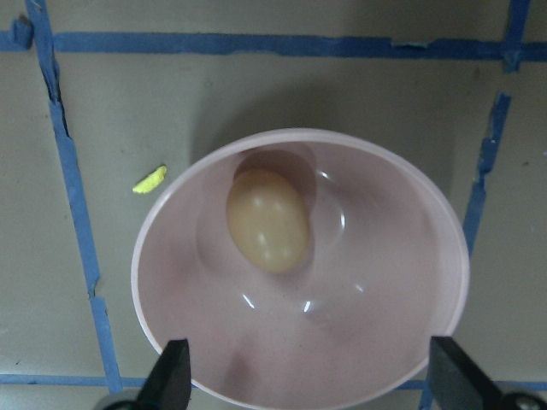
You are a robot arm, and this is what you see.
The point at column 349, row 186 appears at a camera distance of 21.9 centimeters.
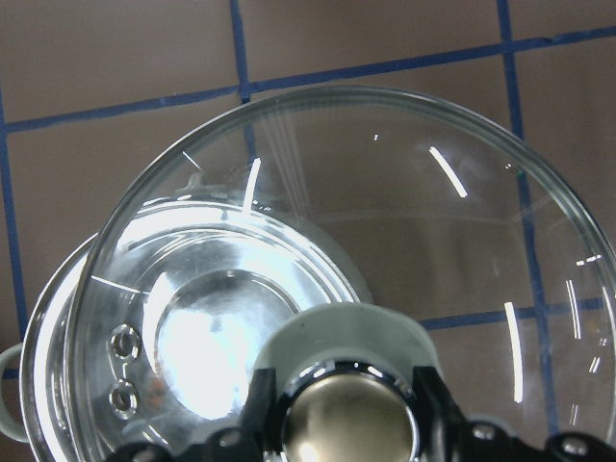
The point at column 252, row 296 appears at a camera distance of 28.4 centimeters.
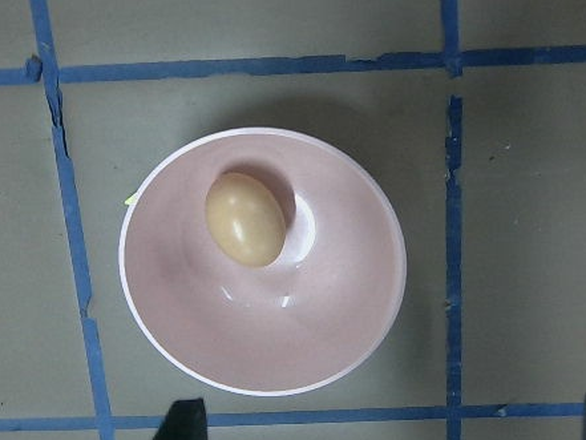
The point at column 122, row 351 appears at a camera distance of 42.8 centimeters.
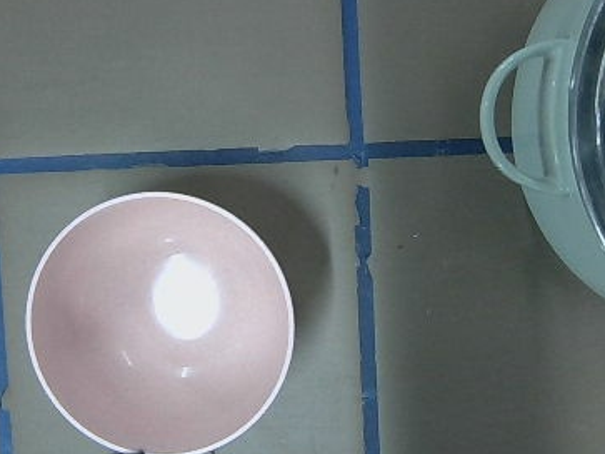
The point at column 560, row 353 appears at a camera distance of 48.7 centimeters.
